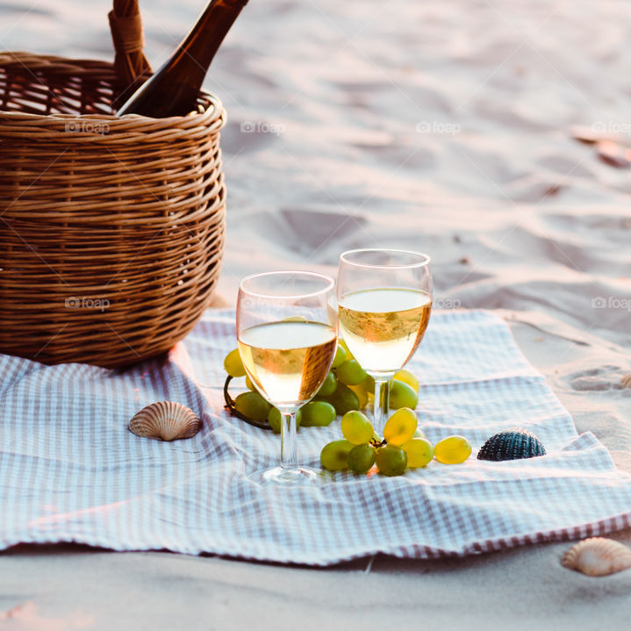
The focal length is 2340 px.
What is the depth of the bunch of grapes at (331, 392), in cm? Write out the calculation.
Edges: (223, 393), (418, 380)
Real size ≈ 16.0 cm
Size in pixels = √((418 − 223)² + (393 − 380)²) = 195 px
Depth = focal length × real size ÷ size in pixels = 2340 × 16.0 ÷ 195 = 192.0 cm
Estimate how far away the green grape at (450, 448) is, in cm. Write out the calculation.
Edges: (433, 450), (471, 450)
Real size ≈ 3.0 cm
Size in pixels = 471 − 433 = 38 px
Depth = focal length × real size ÷ size in pixels = 2340 × 3.0 ÷ 38 = 184.7 cm
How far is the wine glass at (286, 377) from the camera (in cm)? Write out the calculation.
Edges: (287, 270), (286, 483)
Real size ≈ 15.7 cm
Size in pixels = √((287 − 286)² + (483 − 270)²) = 213 px
Depth = focal length × real size ÷ size in pixels = 2340 × 15.7 ÷ 213 = 172.5 cm
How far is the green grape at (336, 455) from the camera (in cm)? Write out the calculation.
Edges: (336, 440), (336, 472)
Real size ≈ 2.5 cm
Size in pixels = 472 − 440 = 32 px
Depth = focal length × real size ÷ size in pixels = 2340 × 2.5 ÷ 32 = 182.8 cm
